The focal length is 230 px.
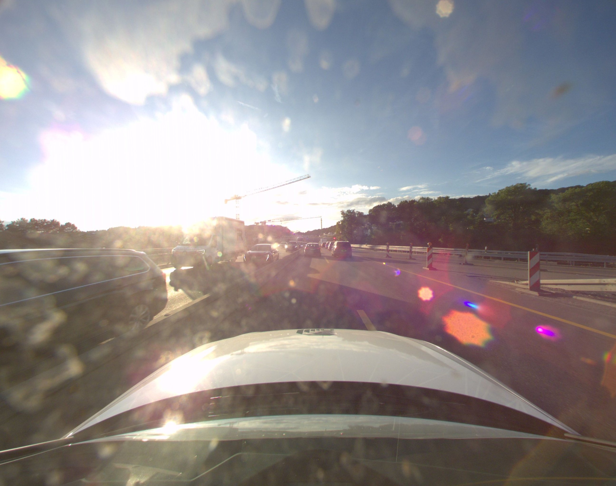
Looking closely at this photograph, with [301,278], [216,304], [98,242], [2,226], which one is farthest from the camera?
[2,226]

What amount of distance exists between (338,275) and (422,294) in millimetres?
4155

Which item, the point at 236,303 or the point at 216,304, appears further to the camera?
the point at 236,303

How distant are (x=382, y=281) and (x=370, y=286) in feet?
3.69

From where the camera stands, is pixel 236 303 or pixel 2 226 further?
pixel 2 226

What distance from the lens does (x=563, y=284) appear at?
6.69 meters

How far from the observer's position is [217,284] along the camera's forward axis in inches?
335

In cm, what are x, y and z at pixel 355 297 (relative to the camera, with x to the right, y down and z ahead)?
(115, 148, 614)

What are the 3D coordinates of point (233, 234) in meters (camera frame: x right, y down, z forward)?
(-5.85, -0.53, 17.18)

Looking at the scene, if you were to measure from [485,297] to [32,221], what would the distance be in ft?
391

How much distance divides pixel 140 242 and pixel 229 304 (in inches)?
1075

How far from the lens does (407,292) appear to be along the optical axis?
6.69 meters

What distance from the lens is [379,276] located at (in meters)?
9.85

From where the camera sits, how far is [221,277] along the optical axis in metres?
10.2

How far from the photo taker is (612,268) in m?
14.6

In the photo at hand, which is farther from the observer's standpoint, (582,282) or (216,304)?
(582,282)

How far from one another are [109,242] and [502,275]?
104 ft

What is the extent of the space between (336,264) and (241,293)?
10.4 metres

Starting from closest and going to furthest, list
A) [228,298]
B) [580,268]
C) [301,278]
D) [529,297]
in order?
[228,298] → [529,297] → [301,278] → [580,268]

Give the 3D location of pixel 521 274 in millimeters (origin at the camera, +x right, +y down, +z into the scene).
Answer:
(9301, 1465, 10272)

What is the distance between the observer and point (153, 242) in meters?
29.6

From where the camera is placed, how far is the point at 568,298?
5.71 metres

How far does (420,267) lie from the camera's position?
13.2 metres
